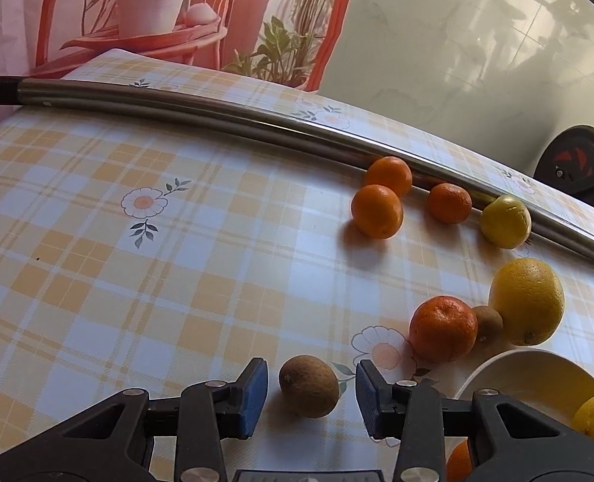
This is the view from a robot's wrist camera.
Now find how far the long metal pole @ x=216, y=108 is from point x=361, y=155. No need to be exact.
0.13m.
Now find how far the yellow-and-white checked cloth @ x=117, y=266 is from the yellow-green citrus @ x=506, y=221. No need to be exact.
0.29m.
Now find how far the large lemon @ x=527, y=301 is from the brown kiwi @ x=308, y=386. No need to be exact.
0.15m.
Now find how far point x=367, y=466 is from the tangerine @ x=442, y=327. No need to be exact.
0.08m.
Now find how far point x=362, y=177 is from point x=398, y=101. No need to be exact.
1.17m.
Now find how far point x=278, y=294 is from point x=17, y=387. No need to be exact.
0.15m.
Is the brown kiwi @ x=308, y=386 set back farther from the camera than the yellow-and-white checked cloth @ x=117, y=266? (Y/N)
N.
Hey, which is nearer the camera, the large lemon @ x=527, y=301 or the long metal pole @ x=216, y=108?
The large lemon.
